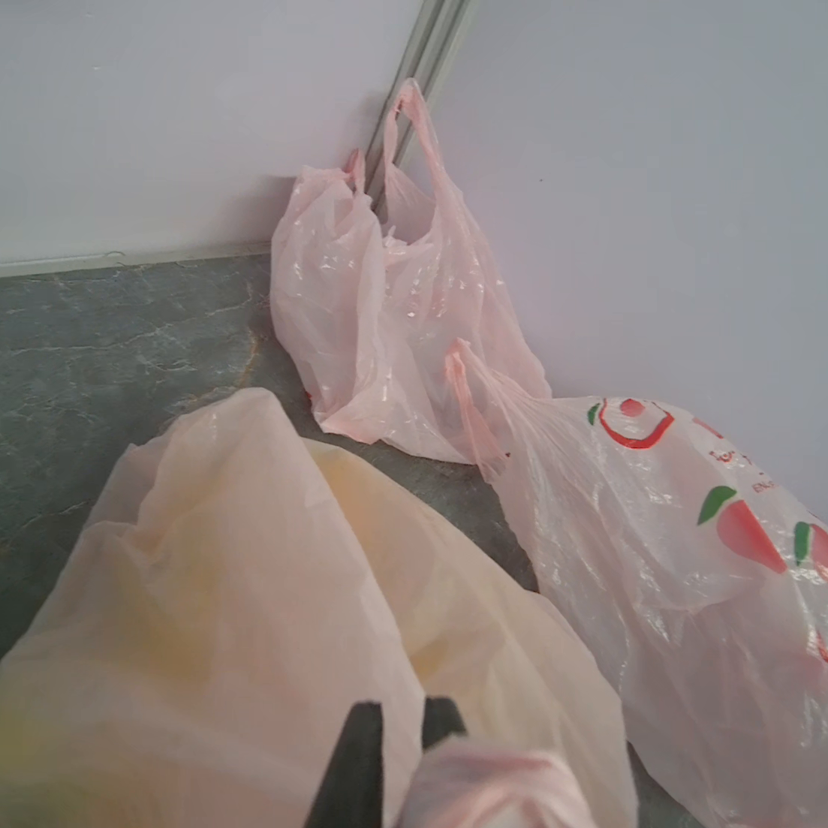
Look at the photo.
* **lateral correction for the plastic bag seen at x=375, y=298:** left
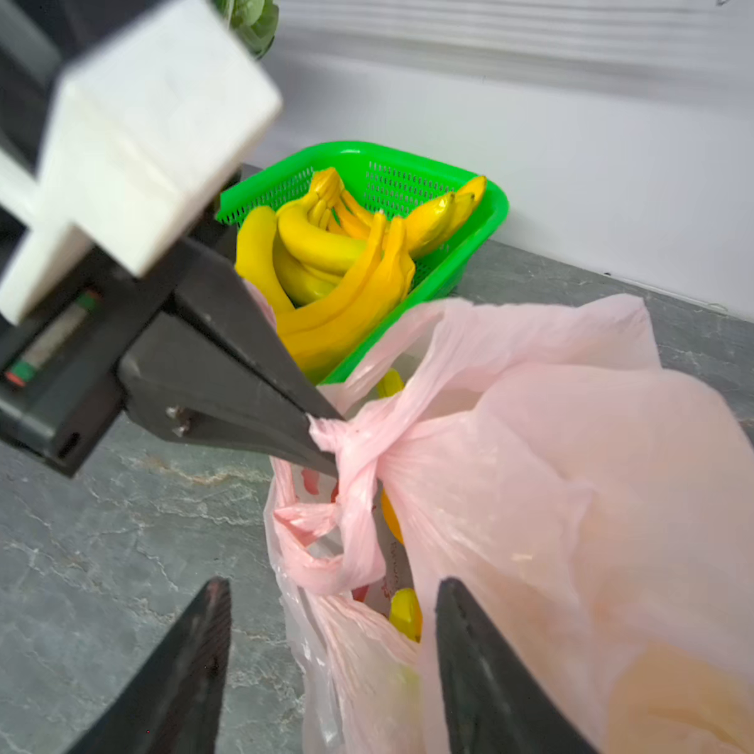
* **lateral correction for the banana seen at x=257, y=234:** left
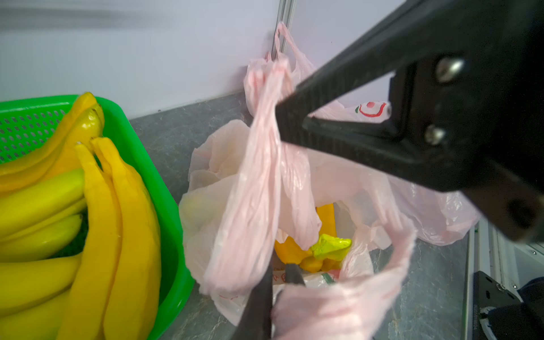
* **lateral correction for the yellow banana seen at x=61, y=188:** left
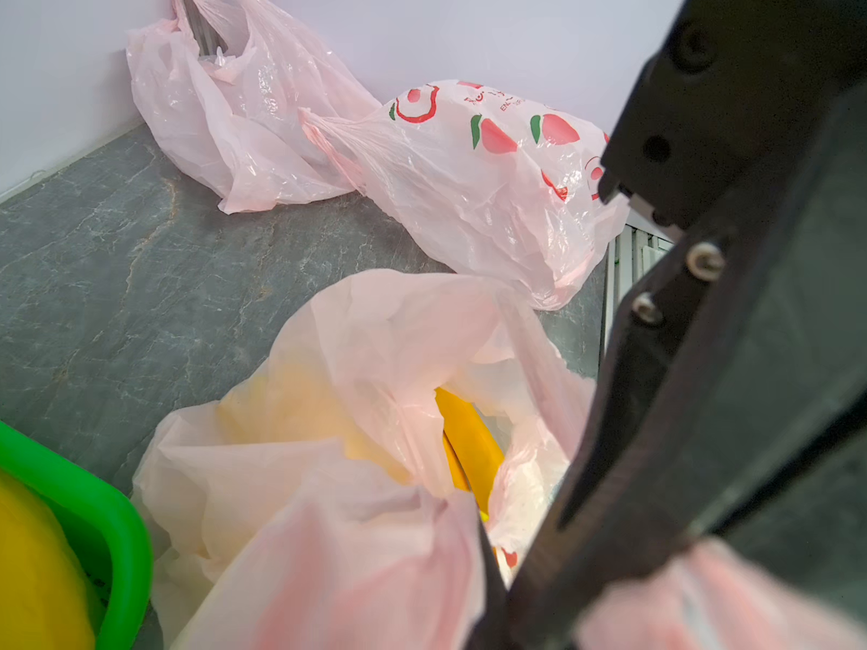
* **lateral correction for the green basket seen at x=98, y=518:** left
